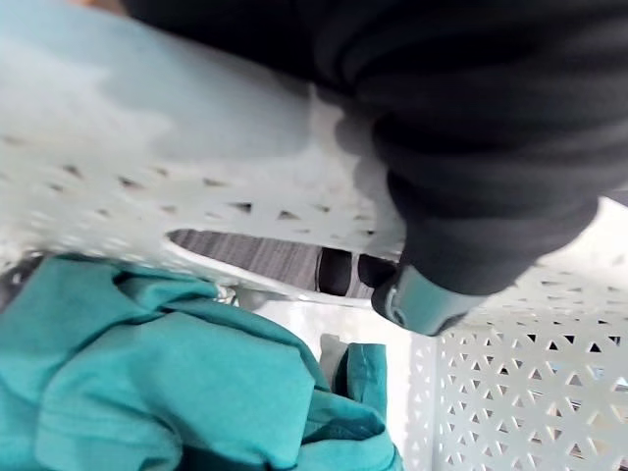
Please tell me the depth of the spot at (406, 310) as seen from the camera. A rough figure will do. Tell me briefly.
3 inches.

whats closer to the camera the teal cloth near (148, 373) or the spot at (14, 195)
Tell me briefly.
It looks like the spot at (14, 195) is nearer.

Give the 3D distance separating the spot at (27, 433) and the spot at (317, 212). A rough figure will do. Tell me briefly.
roughly 5 inches

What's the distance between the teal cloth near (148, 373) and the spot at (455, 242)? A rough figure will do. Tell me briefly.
Looks like 5 inches.

